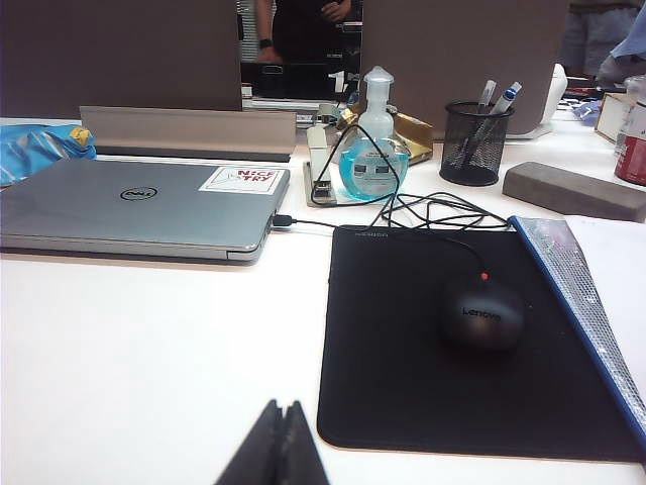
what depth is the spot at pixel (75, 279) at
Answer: 417 millimeters
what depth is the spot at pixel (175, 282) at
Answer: 416 millimeters
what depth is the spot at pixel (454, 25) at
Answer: 720 millimeters
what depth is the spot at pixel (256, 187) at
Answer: 564 millimeters
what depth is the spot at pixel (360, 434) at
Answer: 274 millimeters
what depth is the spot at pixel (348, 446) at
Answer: 269 millimeters
